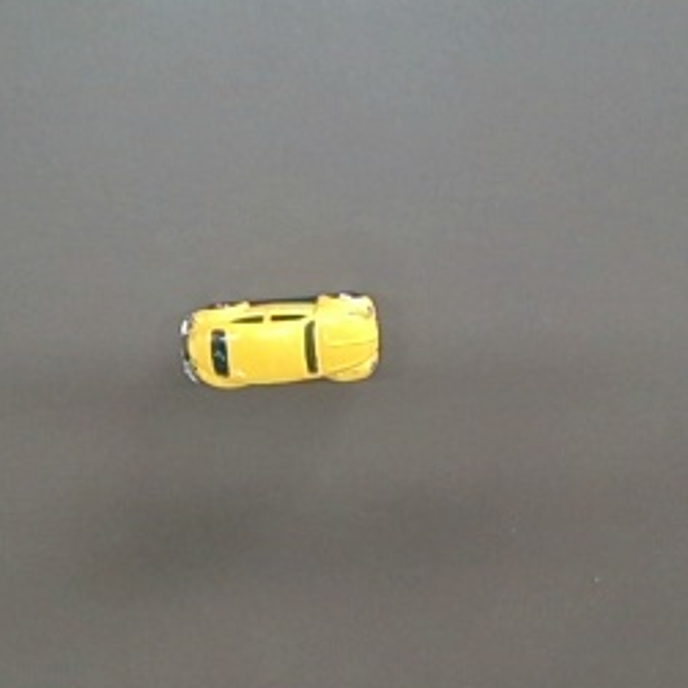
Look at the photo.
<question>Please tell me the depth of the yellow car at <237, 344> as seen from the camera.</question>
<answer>22.7 in</answer>
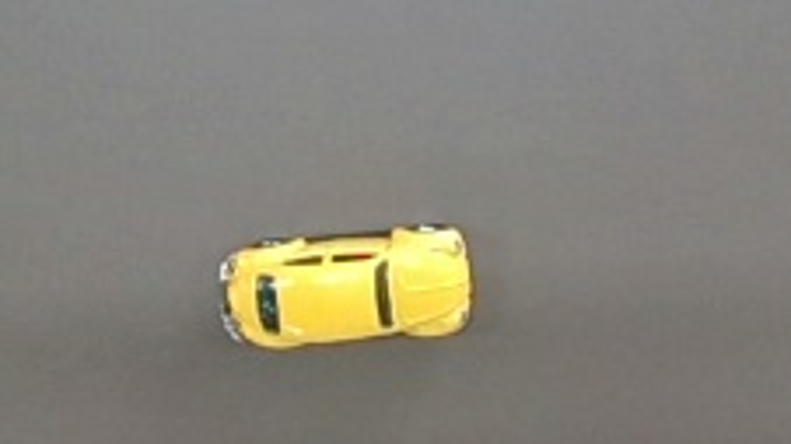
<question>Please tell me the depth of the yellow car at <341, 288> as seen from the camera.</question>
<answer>22.8 in</answer>
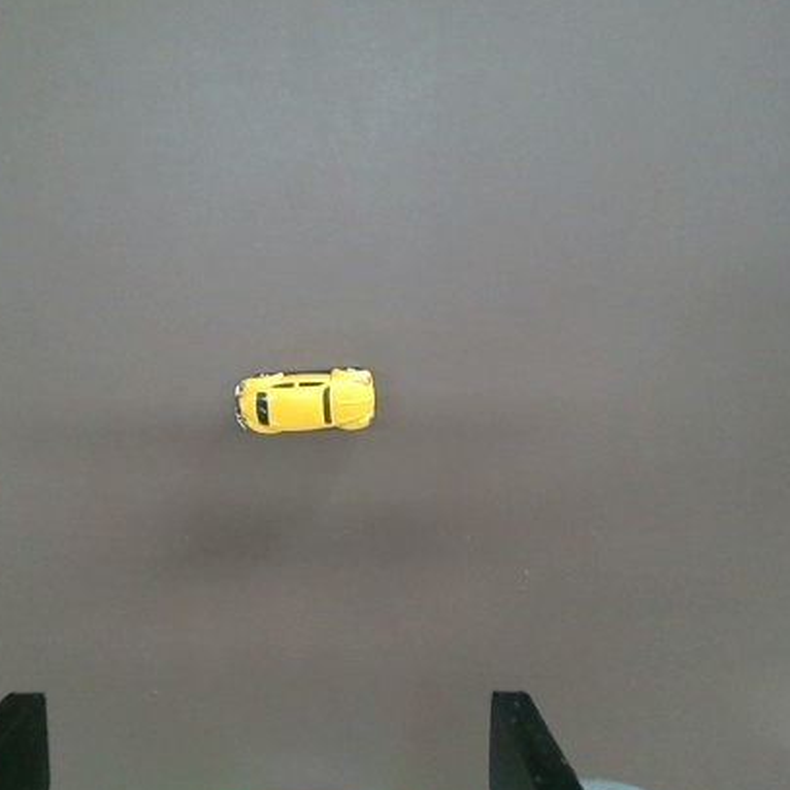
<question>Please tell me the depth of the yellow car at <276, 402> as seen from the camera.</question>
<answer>22.7 in</answer>
